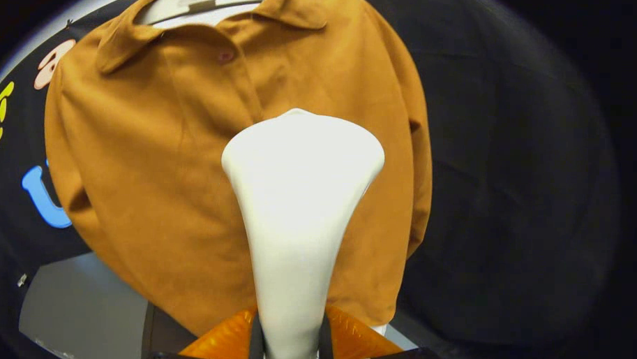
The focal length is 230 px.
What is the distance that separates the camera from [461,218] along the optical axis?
588mm

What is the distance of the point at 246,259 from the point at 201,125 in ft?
0.52

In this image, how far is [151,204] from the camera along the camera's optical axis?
6.83 inches

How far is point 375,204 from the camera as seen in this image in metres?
0.25

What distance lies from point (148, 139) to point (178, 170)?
4.6 centimetres

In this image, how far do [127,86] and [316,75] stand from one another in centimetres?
18.1

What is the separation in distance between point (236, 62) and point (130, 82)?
0.347ft

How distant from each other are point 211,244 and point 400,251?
238 millimetres

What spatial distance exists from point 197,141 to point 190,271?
153mm

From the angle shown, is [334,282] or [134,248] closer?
[134,248]

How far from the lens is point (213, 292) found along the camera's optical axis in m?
0.21

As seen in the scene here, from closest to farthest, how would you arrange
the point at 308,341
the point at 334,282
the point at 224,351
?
1. the point at 224,351
2. the point at 308,341
3. the point at 334,282

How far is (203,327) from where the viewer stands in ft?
0.67

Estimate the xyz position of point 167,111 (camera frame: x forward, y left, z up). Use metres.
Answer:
(0.164, 0.130, 0.076)

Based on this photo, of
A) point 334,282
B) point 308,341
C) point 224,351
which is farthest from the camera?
point 334,282

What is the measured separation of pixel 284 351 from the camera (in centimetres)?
8.6

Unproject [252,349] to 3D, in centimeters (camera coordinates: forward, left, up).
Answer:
(7.1, 2.7, -8.6)

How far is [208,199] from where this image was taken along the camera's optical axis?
0.19 m

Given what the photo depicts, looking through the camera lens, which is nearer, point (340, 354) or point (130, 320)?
point (340, 354)

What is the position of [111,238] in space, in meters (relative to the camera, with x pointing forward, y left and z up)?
(0.153, 0.208, -0.060)

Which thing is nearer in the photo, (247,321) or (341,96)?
(247,321)

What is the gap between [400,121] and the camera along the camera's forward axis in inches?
9.13

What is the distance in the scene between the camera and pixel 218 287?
20.8 centimetres
